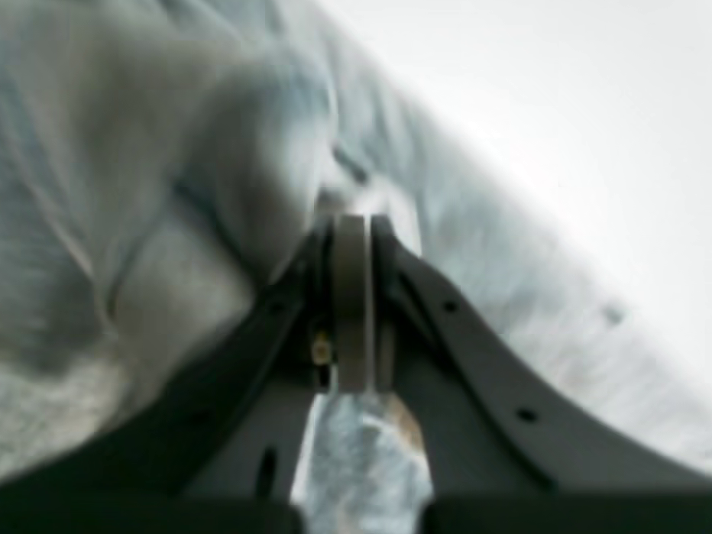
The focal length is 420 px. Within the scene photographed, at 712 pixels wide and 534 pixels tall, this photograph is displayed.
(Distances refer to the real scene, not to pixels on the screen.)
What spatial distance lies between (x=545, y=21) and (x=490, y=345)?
6.13 inches

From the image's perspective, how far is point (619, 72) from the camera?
160 mm

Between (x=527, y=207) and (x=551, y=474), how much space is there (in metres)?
0.129

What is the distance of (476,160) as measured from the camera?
0.162 metres

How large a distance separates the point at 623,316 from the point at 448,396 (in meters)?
0.116

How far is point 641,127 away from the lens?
0.158 metres

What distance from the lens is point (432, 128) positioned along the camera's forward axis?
0.162 m

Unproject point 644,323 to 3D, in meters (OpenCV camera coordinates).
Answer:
(0.107, 0.021, 0.153)

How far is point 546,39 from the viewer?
16.5 cm

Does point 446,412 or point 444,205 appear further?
point 444,205

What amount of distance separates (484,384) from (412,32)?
15.9 centimetres

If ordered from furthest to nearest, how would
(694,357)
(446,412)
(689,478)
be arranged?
(694,357), (446,412), (689,478)

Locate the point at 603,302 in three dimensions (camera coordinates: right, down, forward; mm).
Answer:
(92, 13, 154)

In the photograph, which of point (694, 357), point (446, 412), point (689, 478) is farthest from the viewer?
point (694, 357)

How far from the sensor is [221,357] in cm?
7.1

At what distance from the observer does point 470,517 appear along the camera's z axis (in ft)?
0.124

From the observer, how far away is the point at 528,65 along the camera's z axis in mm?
165

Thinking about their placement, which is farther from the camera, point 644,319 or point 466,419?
point 644,319

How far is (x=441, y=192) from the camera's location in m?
0.156

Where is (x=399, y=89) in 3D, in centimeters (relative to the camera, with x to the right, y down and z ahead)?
(1.7, -7.0, 16.5)

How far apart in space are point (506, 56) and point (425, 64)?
3.2 centimetres

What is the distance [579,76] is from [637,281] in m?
0.082

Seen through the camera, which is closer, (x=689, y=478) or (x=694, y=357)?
(x=689, y=478)
